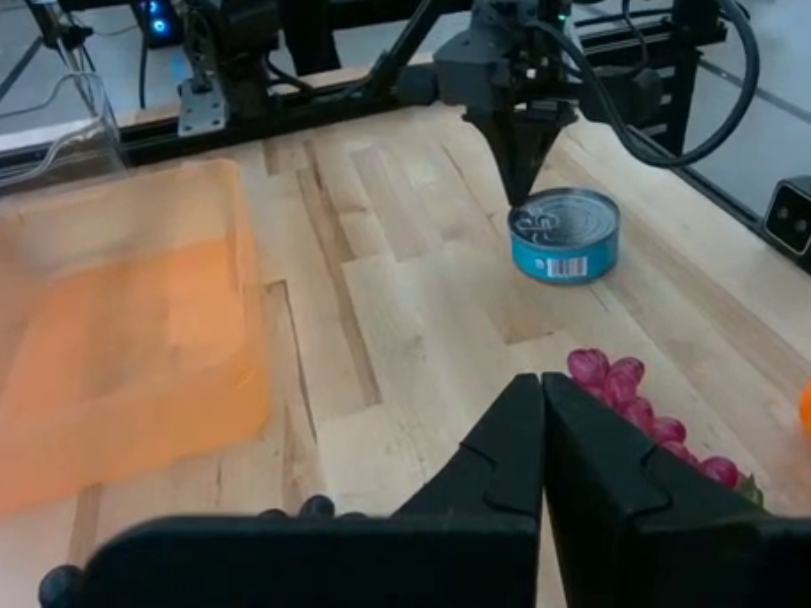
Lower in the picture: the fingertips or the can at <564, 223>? the fingertips
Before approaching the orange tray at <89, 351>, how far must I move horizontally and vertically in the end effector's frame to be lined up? left: 299 mm, down: 124 mm
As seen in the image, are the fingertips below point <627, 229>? yes
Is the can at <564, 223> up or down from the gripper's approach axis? down
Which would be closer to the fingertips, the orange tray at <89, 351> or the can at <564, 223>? can
